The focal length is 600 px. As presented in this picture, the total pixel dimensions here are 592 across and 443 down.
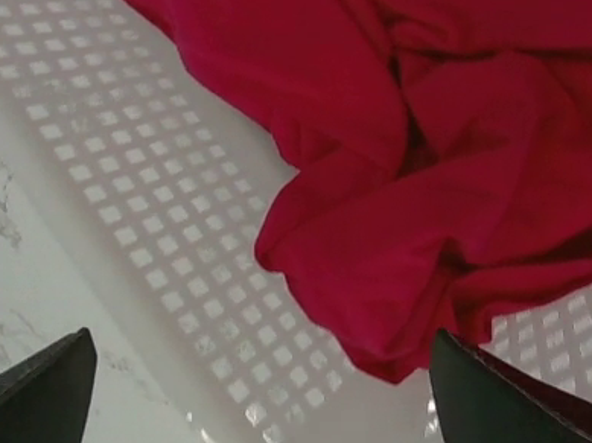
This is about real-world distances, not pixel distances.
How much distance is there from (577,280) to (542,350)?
0.026 m

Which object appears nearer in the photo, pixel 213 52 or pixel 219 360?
pixel 219 360

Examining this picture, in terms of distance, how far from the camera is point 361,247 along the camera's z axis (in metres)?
0.210

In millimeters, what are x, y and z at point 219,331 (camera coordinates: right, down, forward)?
(-29, 42, 225)

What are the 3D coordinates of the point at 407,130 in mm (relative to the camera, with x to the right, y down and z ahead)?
(42, -34, 229)

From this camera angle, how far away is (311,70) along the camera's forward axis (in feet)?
0.763

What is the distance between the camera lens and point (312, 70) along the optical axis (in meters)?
0.232

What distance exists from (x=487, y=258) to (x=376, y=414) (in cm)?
7.6

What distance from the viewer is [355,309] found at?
0.699 ft

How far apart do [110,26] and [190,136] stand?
64 millimetres

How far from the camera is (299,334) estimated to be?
24.4 centimetres

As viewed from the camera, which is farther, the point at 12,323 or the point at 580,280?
the point at 12,323

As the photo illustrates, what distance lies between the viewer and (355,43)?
22.4 centimetres

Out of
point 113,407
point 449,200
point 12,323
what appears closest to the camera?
point 449,200

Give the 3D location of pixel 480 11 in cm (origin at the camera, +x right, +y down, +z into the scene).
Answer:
(6.0, -6.9, 20.3)

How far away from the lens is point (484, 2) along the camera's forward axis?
7.96 inches

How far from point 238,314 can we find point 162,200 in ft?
0.186

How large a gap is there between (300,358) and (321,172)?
7.5cm

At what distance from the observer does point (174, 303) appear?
0.726ft

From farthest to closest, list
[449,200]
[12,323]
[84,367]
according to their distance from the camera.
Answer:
[12,323], [449,200], [84,367]

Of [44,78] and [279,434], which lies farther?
[44,78]

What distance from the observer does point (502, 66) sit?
0.655ft

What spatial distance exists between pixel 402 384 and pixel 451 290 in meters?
0.055
